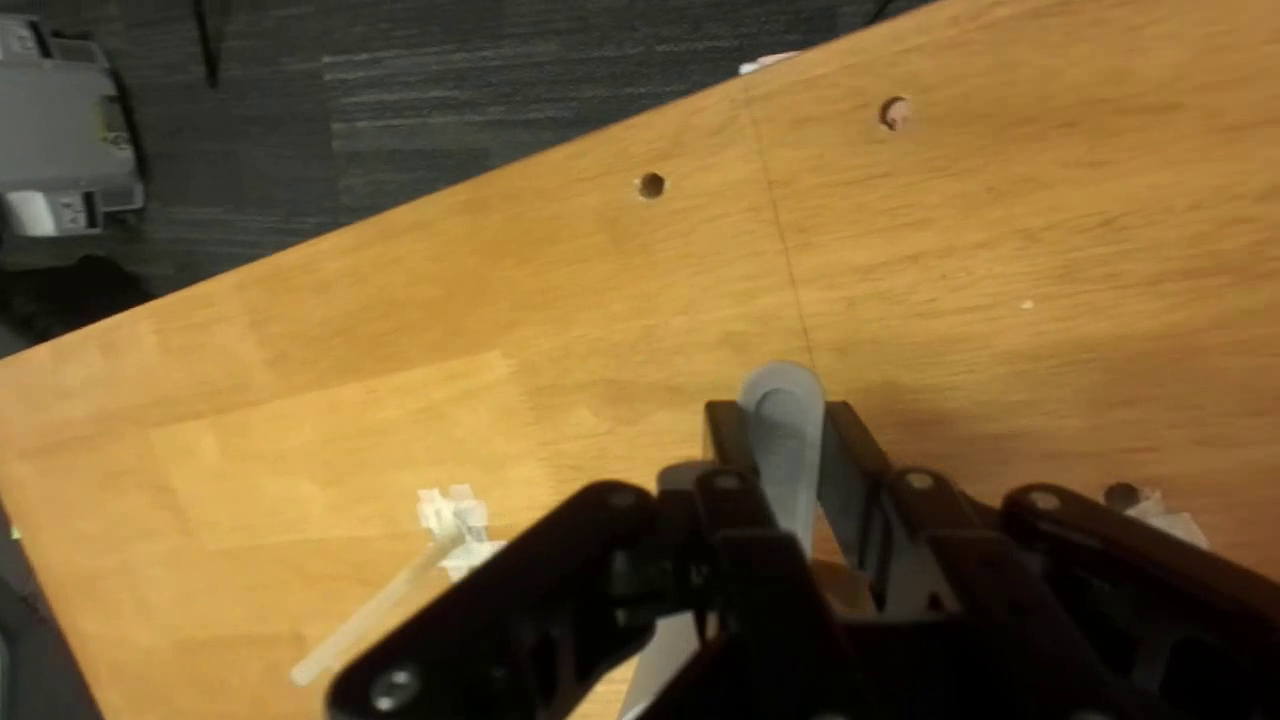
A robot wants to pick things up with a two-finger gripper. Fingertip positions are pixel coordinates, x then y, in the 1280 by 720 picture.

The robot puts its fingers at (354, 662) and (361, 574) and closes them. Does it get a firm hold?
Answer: Yes

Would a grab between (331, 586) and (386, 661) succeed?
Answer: Yes

